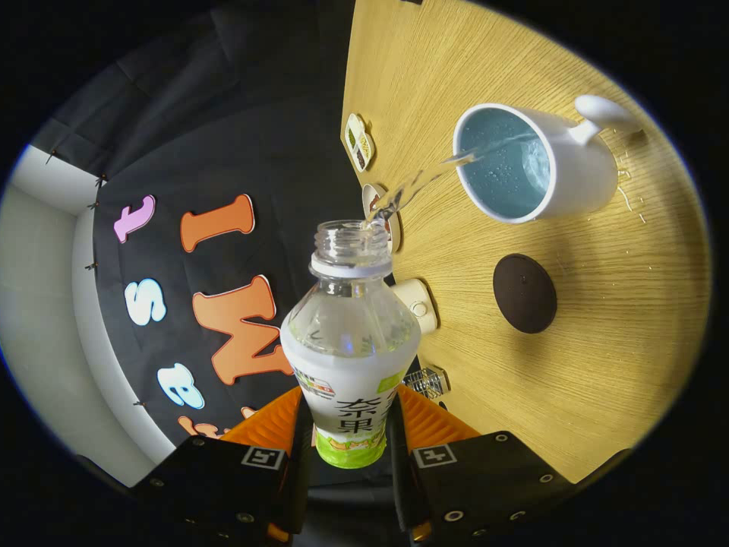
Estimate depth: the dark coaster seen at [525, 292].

approx. 0.243 meters

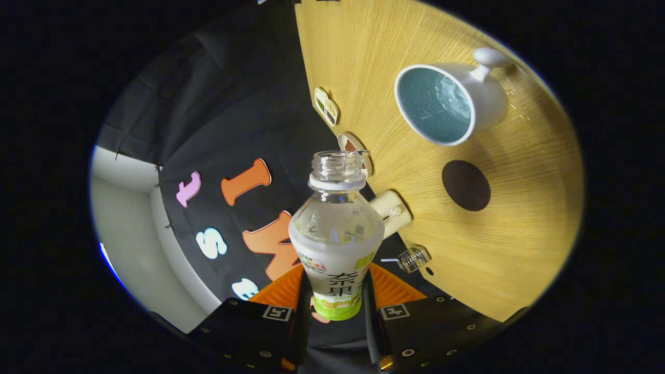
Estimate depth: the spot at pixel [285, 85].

approx. 0.821 meters

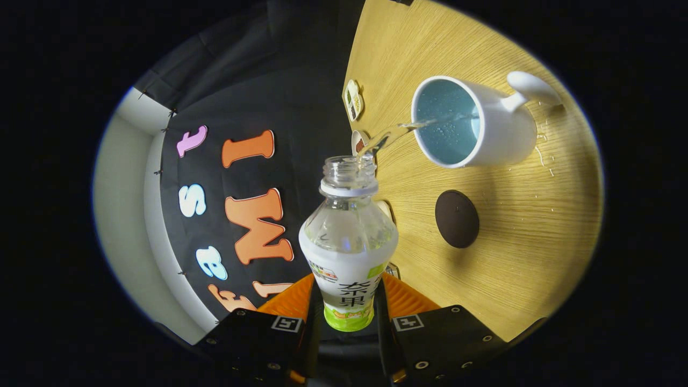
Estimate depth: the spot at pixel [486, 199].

approx. 0.178 meters

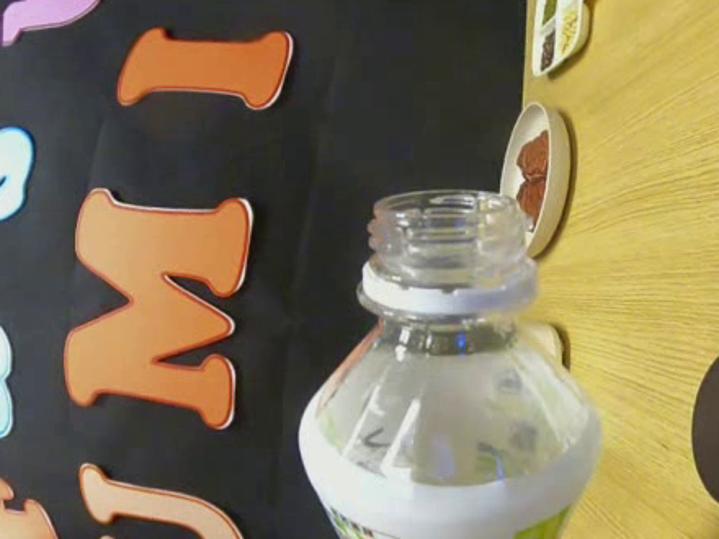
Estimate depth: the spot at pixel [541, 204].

approx. 0.503 meters

